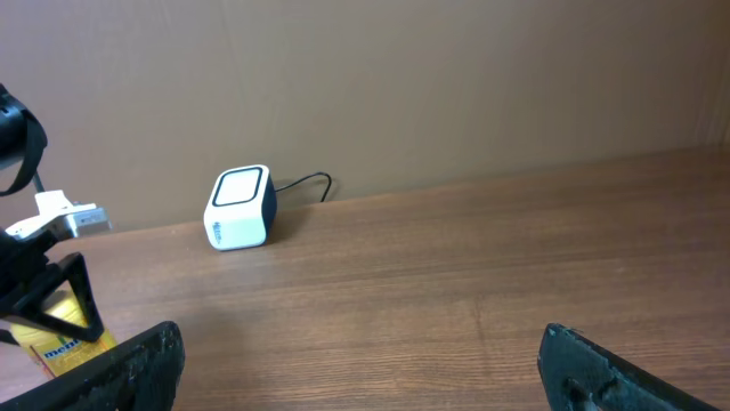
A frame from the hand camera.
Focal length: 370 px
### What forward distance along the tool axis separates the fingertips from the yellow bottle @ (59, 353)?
16.1 cm.

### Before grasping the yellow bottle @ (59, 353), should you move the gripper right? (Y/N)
N.

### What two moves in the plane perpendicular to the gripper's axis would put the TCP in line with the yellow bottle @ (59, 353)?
Left: 26.2 cm, down: 17.8 cm.

